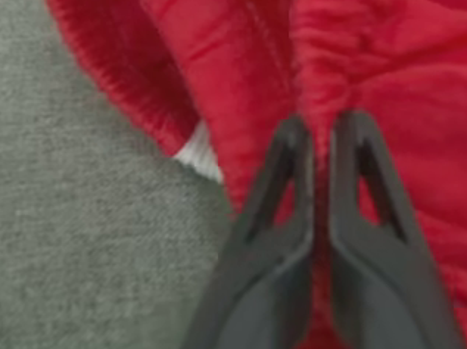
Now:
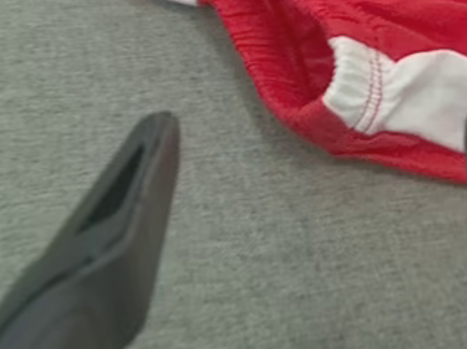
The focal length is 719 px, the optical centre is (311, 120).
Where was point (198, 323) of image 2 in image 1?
out of view
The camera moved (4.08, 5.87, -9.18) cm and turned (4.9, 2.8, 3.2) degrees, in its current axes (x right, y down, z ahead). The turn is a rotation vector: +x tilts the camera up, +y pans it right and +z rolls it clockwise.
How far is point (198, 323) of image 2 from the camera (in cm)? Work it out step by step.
Same point in image 1: out of view, so can't triangulate
Depth ≈ 15.0 cm
